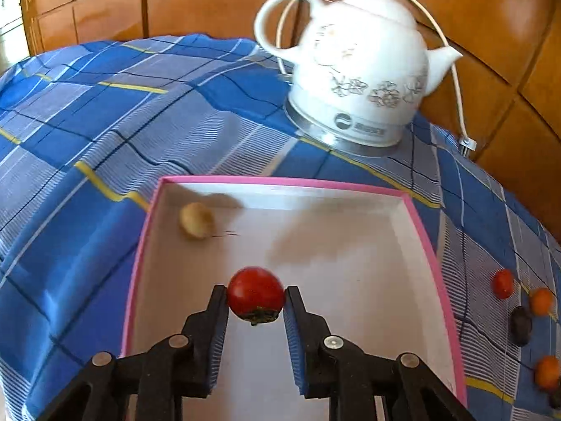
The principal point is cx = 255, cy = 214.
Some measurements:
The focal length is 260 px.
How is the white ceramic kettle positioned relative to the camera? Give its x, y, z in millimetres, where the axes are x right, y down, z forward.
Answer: (95, -135, 184)
